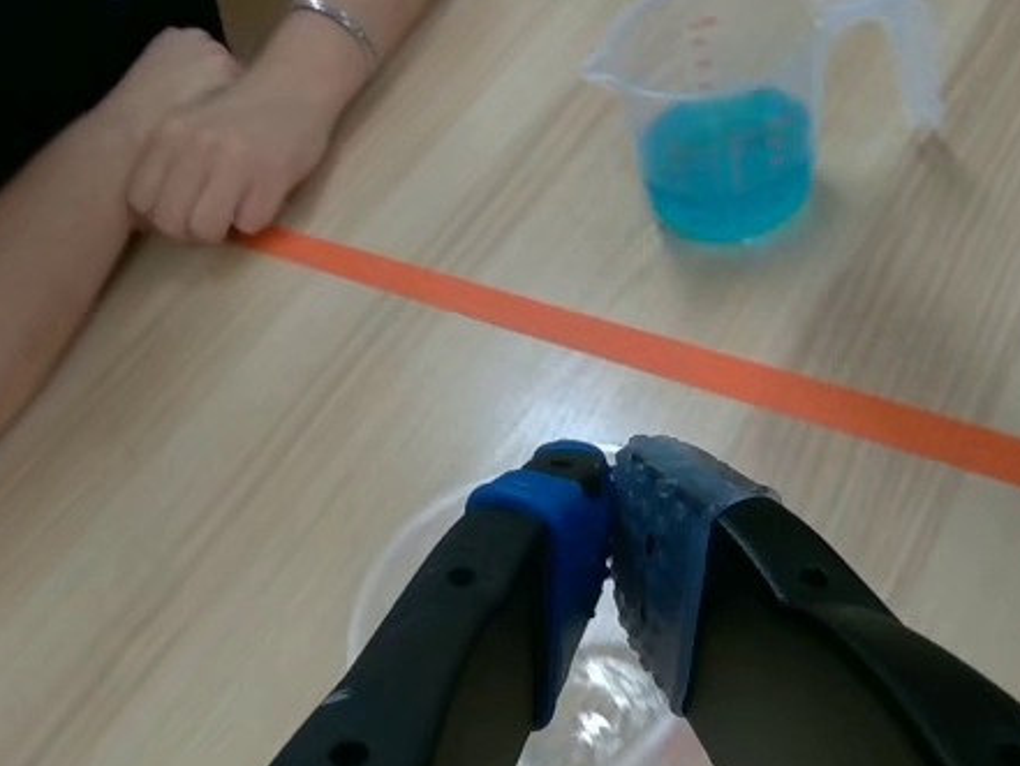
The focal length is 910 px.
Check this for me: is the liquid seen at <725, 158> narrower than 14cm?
Yes
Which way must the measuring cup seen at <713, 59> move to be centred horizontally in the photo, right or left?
left
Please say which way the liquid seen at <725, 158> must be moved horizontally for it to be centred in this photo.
left
